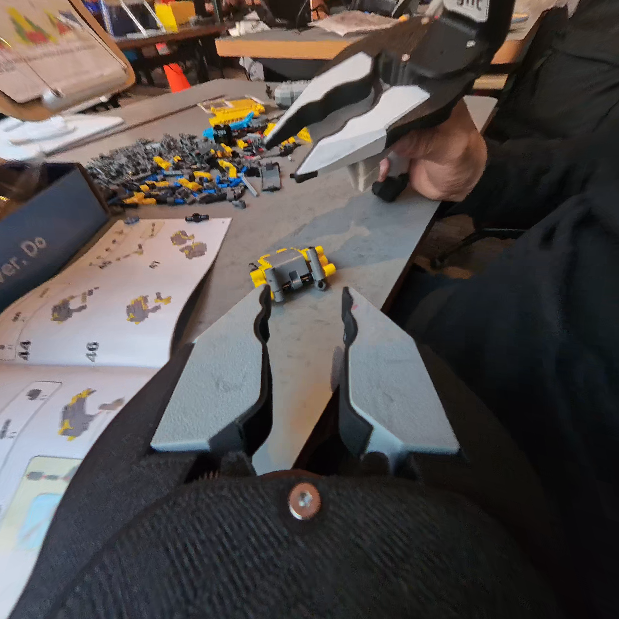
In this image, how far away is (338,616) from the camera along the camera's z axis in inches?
1.47

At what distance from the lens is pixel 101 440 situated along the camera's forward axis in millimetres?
62

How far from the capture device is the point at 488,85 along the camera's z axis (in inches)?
23.05

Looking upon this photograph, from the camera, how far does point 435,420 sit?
0.223 feet

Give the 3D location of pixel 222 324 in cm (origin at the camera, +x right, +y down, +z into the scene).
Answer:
(-3.3, 0.6, 10.1)

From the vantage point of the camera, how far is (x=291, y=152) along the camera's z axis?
404 millimetres

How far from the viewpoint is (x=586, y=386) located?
5.05 inches

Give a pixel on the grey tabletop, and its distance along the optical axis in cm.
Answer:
(337, 215), 28.5 cm

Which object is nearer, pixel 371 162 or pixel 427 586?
pixel 427 586

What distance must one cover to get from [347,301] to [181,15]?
2.805 m

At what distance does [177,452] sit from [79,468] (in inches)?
0.79

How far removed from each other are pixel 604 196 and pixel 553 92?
38.14 inches

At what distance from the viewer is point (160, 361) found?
17.0 cm

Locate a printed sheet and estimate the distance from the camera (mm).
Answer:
[53,52], 418 mm

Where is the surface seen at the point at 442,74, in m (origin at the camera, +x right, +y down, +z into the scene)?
(0.088, -0.156, 0.182)

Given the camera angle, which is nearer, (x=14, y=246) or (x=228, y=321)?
(x=228, y=321)

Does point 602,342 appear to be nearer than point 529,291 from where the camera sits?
Yes

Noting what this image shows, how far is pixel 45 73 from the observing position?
1.296 ft

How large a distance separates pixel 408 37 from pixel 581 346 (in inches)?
9.32

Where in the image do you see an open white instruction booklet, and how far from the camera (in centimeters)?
(126, 287), 20.8 centimeters
